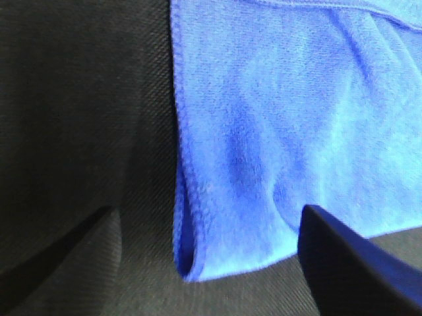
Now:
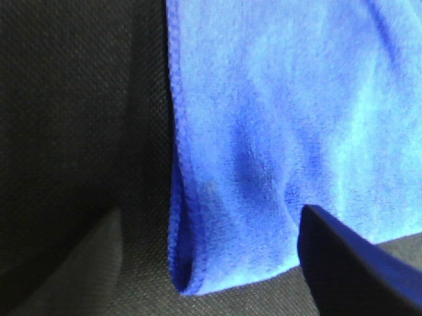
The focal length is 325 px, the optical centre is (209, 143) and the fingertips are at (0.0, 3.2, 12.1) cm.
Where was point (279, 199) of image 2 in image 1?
[268, 198]
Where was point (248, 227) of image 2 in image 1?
[242, 222]
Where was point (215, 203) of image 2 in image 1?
[213, 201]
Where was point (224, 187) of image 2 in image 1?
[220, 187]
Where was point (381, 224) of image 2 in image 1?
[361, 221]
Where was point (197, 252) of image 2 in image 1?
[198, 242]
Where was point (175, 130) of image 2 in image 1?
[178, 139]
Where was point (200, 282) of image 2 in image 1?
[201, 268]
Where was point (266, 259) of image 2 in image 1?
[258, 250]
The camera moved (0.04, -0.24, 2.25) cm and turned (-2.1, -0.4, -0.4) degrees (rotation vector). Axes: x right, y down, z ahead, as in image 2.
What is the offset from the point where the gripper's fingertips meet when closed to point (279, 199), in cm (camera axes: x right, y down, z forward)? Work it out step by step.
In image 1: (268, 198)
Lens distortion: small
With the camera's turn undone = (268, 198) rotated by (2.1, 0.4, 0.4) degrees = (270, 186)
Shift in y = 186 - 199 = -13 px
Pixels from centre = 186 - 143 = 43 px
Depth = (focal length · move down - pixels from centre · move ahead) / shift = (325 · (-0.24) - 43 · 2.25) / (-13) = (-78 - 96.75) / (-13) = -174.75 / (-13) = 13.4 cm
Right of the camera = (x - centre x) · depth / focal length = (279 - 209) · 13.4 / 325 = 2.9 cm
Down from the camera = (y - centre y) · depth / focal length = (199 - 143) · 13.4 / 325 = 2.3 cm
From the fingertips = (right, down, depth) - fingertips = (2.9, 2.3, 13.4) - (0.0, 3.2, 12.1) = (2.9, -0.9, 1.3) cm
If I closed now, would that point be between the fingertips? no
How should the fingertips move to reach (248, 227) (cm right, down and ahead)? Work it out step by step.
In image 1: (242, 222)
Lens distortion: small
With the camera's turn undone = (242, 222) rotated by (2.1, 0.4, 0.4) degrees = (244, 210)
Shift in y = 210 - 227 = -17 px
Pixels from centre = 210 - 143 = 67 px
Depth = (focal length · move down - pixels from centre · move ahead) / shift = (325 · (-0.24) - 67 · 2.25) / (-17) = (-78 - 150.75) / (-17) = -228.75 / (-17) = 13.5 cm
Right of the camera = (x - centre x) · depth / focal length = (248 - 209) · 13.5 / 325 = 1.6 cm
Down from the camera = (y - centre y) · depth / focal length = (227 - 143) · 13.5 / 325 = 3.5 cm
From the fingertips = (right, down, depth) - fingertips = (1.6, 3.5, 13.5) - (0.0, 3.2, 12.1) = (1.6, 0.3, 1.4) cm
If I closed now, would that point be between the fingertips? maybe
